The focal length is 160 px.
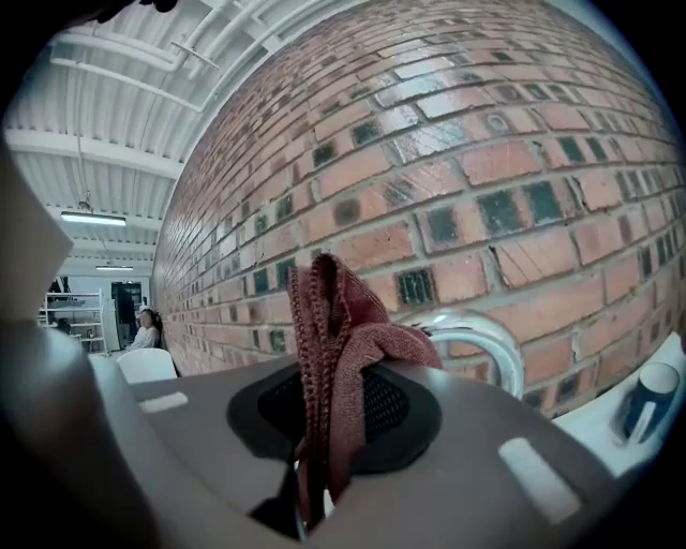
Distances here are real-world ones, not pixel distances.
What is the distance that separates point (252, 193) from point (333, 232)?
0.858 ft

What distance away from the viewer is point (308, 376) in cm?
6.8

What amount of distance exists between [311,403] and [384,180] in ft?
0.779

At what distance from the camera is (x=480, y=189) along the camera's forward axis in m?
0.141

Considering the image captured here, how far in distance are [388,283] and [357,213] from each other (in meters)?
0.102

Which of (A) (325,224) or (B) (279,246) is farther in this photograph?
(B) (279,246)

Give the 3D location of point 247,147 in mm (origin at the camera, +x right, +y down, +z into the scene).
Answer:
(-284, -371, 372)

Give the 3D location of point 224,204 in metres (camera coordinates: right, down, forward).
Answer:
(-0.358, -0.205, 0.409)

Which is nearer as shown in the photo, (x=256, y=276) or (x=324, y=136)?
(x=324, y=136)

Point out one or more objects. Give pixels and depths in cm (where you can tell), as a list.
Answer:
- faucet [485, 338]
- person [143, 327]
- cloth [333, 344]: 7.8 cm

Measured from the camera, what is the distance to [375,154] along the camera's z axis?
0.656ft

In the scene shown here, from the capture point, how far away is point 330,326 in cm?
8.3

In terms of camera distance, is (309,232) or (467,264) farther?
(309,232)

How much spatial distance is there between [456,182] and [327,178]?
184 mm

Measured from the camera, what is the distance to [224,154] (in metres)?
0.460

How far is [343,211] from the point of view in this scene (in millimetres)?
223

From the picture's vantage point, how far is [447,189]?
16.0 cm

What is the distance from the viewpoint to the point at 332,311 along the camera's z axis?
86 millimetres
